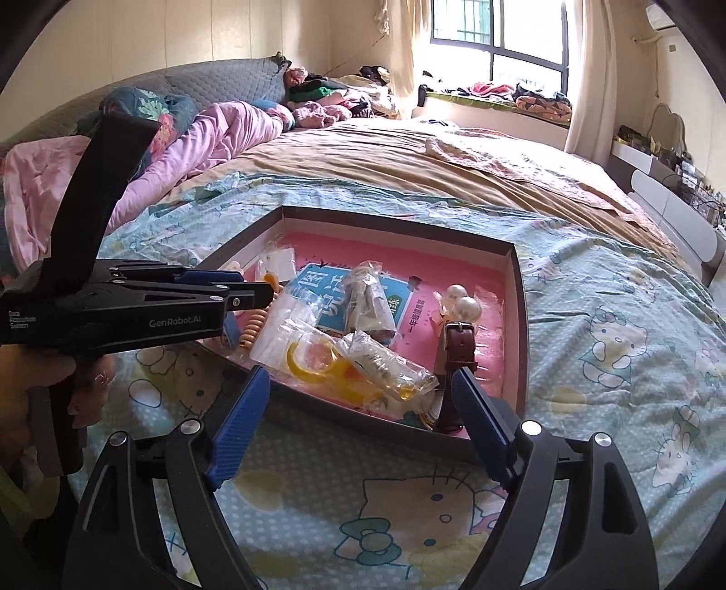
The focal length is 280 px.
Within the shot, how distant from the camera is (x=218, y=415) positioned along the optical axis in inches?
3.10

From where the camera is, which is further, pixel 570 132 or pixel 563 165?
pixel 570 132

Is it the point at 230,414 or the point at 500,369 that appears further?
the point at 500,369

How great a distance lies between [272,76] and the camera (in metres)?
1.504

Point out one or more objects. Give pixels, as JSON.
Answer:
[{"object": "yellow ring bag", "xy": [313, 359]}]

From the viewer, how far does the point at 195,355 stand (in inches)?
8.23

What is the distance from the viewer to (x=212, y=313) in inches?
4.55

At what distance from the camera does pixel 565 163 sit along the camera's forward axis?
2.854ft

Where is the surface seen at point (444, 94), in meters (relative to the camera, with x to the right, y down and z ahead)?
(0.815, -1.976, 2.082)

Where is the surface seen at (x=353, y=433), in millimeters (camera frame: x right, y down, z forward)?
(-4, 88, 166)

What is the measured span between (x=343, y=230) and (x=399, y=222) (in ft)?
0.237

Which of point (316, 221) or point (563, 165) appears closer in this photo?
point (316, 221)

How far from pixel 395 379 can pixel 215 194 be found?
590 mm

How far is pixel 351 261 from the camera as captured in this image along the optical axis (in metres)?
0.310

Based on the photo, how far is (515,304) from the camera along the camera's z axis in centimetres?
22.0

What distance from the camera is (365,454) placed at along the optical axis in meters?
0.156

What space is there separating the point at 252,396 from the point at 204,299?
51 millimetres

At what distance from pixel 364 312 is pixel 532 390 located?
0.146 m
